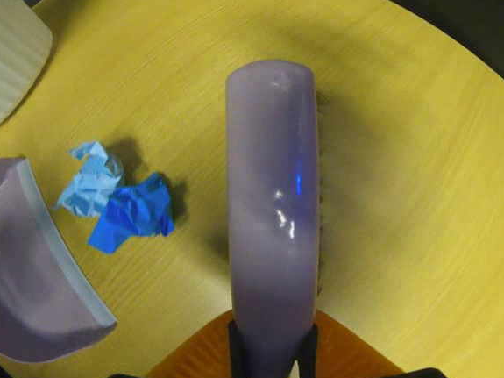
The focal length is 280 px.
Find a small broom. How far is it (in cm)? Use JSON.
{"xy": [273, 205], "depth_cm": 9.8}
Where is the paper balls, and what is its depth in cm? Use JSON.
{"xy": [116, 201], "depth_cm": 17.3}
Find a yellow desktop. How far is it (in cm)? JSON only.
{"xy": [444, 179], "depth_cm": 19.6}
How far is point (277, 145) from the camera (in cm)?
9.6
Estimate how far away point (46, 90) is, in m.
0.224
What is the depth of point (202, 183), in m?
0.204
